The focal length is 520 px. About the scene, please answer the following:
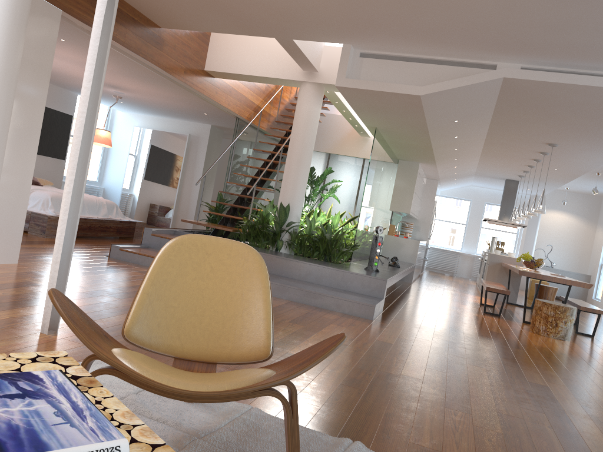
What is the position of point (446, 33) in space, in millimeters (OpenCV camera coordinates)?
(1282, -1705, 4630)

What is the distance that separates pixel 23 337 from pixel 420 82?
4220 mm

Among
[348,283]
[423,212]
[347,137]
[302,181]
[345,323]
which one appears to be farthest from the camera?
[423,212]

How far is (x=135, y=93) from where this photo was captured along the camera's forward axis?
857 centimetres

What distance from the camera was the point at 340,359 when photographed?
3.45 m

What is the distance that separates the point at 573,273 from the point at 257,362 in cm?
1284

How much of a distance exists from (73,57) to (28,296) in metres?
4.33

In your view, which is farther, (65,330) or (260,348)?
(65,330)

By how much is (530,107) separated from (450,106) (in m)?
0.91

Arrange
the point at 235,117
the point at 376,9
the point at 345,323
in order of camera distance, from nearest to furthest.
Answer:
the point at 376,9 < the point at 345,323 < the point at 235,117

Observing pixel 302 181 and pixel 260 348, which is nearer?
pixel 260 348

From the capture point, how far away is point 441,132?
7005 mm

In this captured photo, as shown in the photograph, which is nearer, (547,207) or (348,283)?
(348,283)

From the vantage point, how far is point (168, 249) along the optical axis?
2089mm

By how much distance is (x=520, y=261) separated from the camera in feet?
28.4

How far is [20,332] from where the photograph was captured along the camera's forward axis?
278 cm

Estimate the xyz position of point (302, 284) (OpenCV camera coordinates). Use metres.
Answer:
(0.02, 0.63, 5.64)

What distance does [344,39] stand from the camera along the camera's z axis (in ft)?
17.3

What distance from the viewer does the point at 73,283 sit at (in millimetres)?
4231

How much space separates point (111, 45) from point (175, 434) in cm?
477

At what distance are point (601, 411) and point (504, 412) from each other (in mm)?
909

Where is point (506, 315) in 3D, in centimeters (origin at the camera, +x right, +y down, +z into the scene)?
(296, 130, 754)

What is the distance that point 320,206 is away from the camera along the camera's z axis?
11079mm
